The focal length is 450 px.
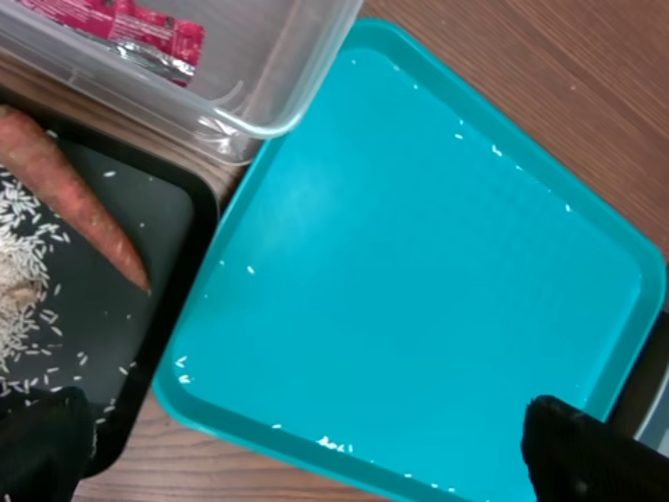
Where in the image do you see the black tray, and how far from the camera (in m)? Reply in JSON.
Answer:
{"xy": [176, 237], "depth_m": 0.283}

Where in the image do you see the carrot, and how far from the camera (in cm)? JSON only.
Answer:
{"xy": [64, 188], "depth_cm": 23.8}

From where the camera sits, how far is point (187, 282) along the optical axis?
0.931 ft

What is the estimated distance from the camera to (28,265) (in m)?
0.254

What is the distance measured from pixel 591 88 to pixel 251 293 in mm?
340

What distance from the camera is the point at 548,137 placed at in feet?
1.282

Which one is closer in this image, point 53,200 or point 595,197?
point 53,200

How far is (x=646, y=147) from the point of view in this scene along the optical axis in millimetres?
435

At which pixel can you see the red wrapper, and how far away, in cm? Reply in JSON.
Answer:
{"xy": [128, 27], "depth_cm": 21.8}

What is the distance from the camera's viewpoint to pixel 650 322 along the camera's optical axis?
449 mm

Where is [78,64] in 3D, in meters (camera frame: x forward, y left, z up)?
(0.228, 0.134, 0.097)

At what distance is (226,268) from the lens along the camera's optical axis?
30.0 centimetres

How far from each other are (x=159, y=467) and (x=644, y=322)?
0.452 metres

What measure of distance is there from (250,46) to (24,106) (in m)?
0.136

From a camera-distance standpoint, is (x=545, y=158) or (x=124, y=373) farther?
(x=545, y=158)

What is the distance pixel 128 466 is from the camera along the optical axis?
0.964 ft

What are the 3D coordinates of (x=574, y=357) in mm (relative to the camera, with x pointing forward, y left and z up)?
(435, -225, -100)

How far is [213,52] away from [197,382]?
0.215 meters

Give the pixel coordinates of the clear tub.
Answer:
[268,84]

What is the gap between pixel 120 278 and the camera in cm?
27.4

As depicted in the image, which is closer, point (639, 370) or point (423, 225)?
point (423, 225)
